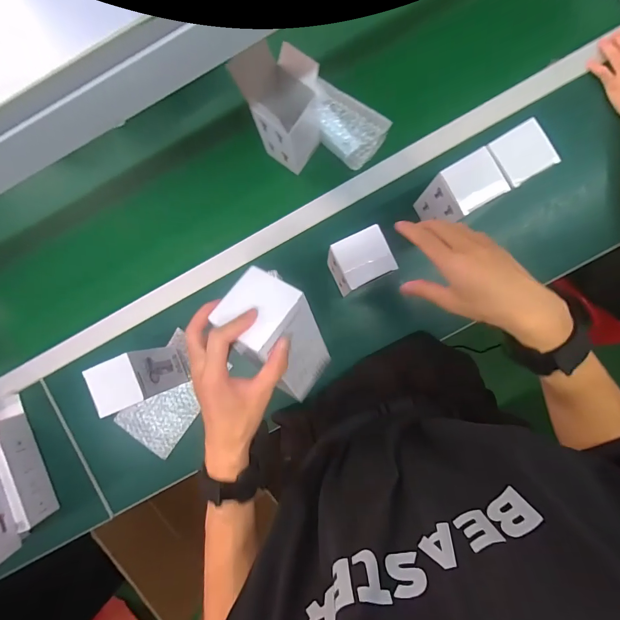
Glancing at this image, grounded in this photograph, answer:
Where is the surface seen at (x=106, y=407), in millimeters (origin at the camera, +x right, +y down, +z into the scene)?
(-291, 140, 516)

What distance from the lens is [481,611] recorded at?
196 mm

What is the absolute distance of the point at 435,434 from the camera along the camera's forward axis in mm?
343

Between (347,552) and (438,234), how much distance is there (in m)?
0.298

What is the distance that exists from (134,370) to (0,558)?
42.3cm

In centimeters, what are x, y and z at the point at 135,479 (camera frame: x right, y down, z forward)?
(-41.1, 40.0, 84.9)

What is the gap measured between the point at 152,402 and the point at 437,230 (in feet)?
1.905

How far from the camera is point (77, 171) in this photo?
2.340ft

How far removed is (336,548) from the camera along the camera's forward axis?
10.39 inches

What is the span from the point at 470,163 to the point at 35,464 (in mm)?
898

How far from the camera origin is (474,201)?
1.609 feet

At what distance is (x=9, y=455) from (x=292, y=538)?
610 millimetres

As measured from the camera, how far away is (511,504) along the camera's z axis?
25.1cm

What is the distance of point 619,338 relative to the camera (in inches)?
39.05

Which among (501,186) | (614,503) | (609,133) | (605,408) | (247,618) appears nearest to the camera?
(614,503)

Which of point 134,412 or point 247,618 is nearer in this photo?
point 247,618

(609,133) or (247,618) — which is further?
(609,133)

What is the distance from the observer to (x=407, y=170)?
2.186 ft

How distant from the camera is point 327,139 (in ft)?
2.076

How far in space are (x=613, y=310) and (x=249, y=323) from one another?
917 millimetres

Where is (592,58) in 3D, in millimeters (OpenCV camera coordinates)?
(497, -443, 634)

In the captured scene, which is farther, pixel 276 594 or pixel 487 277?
pixel 487 277

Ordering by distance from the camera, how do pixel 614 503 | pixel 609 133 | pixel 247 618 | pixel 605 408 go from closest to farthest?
pixel 614 503 < pixel 247 618 < pixel 605 408 < pixel 609 133
